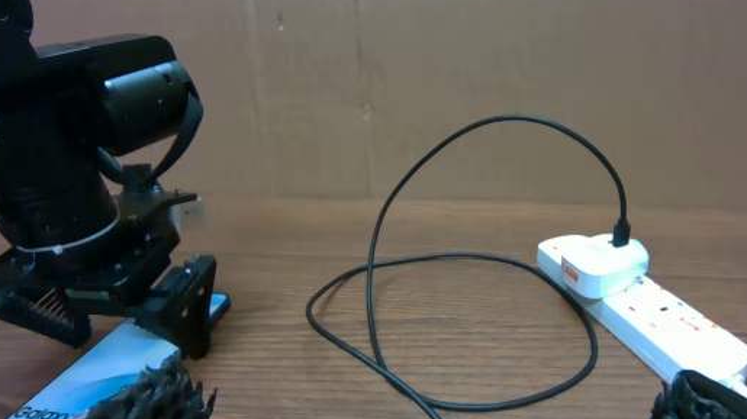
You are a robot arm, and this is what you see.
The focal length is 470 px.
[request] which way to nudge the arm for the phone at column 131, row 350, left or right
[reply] left
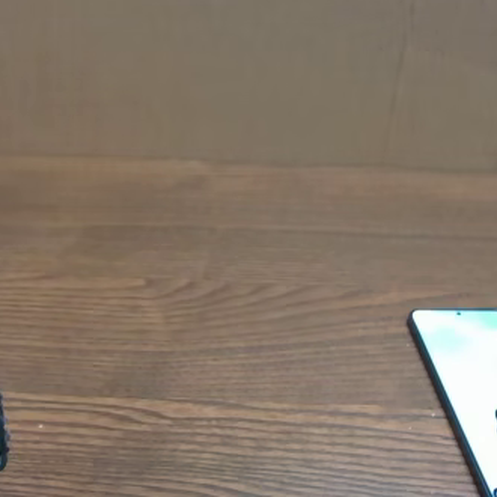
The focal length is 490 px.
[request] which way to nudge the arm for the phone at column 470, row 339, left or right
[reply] right
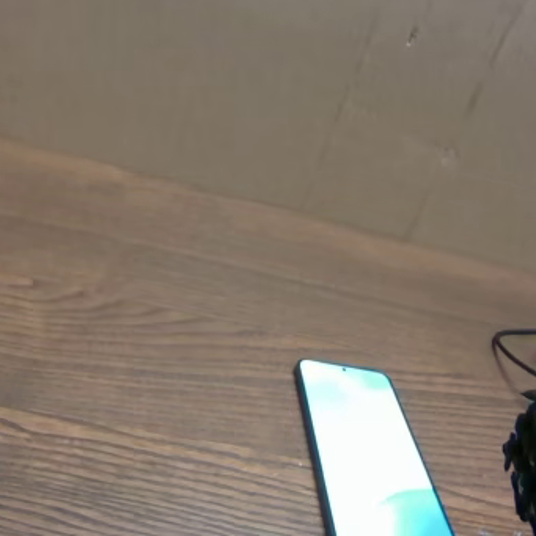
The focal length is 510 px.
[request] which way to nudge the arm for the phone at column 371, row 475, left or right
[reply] right
